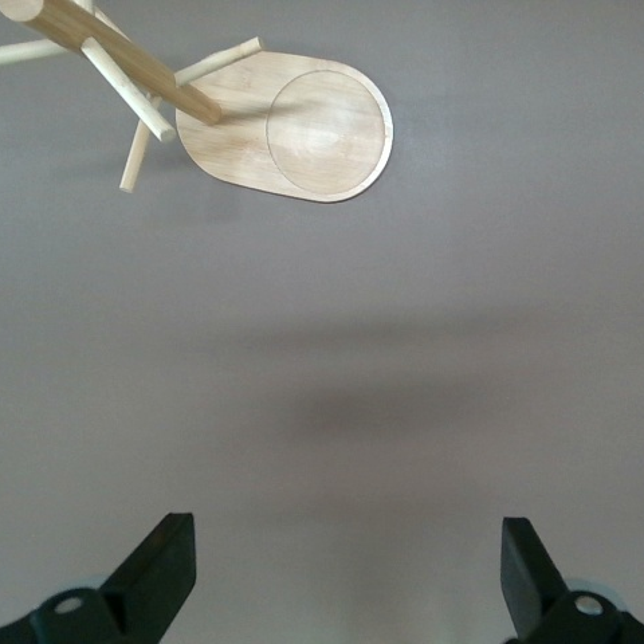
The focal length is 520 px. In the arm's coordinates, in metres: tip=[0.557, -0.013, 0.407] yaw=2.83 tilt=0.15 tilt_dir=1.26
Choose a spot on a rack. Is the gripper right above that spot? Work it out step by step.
Rack: pixel (285, 134)
Going straight down, the gripper lands at: (373, 295)
Gap right in the image ≈ -0.085 m
Gap up in the image ≈ 0.166 m
Image right, in the arm's axes = (cos(yaw), sin(yaw)) = (cos(2.83), sin(2.83)) = (-0.952, 0.307)
Image up, in the arm's axes = (-sin(yaw), cos(yaw)) = (-0.307, -0.952)
Move = gap right · image right + gap up · image up = -0.085 · (-0.952, 0.307) + 0.166 · (-0.307, -0.952) = (0.030, -0.184) m
New position = tip + move = (0.557, -0.013) + (0.030, -0.184) = (0.587, -0.197) m
Distance to move = √(0.030² + (-0.184)²) = 0.186 m
Lined up (within 0.02 m)? 0.186 ≥ 0.02, so no
